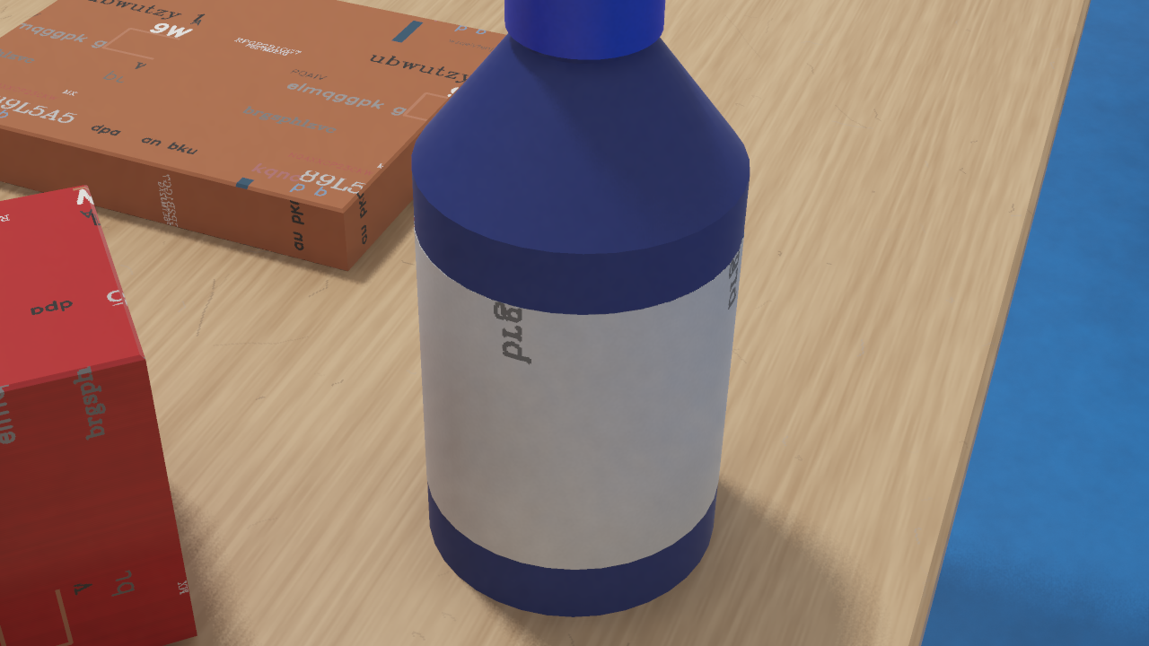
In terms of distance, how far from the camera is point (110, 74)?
49.1cm

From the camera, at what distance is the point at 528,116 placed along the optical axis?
11.25 inches

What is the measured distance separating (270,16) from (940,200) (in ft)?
0.753

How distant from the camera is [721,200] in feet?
0.969

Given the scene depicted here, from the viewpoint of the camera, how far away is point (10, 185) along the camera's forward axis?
47.7cm

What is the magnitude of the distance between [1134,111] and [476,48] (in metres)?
1.464

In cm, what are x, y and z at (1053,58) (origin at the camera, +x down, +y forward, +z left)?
(-9.5, 55.8, -17.2)

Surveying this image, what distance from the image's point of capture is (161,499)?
0.309 m

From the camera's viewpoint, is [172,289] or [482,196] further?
[172,289]

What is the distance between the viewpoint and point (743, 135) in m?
0.510

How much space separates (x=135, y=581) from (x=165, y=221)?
0.167 m

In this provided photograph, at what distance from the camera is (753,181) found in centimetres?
48.8

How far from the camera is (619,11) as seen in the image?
0.906 ft

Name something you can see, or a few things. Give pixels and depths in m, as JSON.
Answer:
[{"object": "bottle", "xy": [576, 309], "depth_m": 0.291}]

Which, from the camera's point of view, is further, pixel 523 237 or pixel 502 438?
pixel 502 438

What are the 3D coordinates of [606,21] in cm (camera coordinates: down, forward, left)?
(-5.4, 27.7, -0.6)

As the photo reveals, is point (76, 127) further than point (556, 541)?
Yes

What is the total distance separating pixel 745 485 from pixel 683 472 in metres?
0.053
